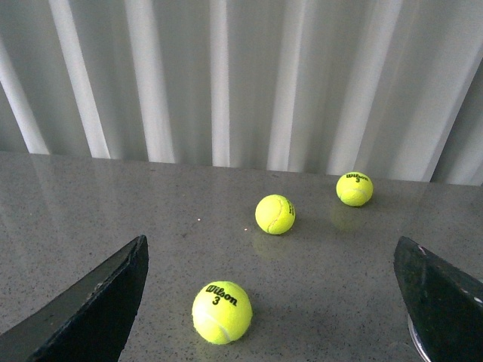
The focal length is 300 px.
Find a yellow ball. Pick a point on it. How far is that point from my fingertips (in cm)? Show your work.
Where the fingertips would meet: pixel (267, 248), depth ≈ 10.2 cm
Yellow ball: pixel (222, 307), depth ≈ 32.2 cm
Ahead = object depth − fingertip depth = 32.2 − 10.2 = 22.0 cm
Right of the fingertips ≈ -2.9 cm
Down from the fingertips ≈ 10.9 cm
Straight-line distance = √(ahead² + right² + down²) = √(22.0² + (-2.9)² + 10.9²) = 24.7 cm
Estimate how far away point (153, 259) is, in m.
0.453
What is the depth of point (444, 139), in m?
0.644
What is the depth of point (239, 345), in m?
0.344
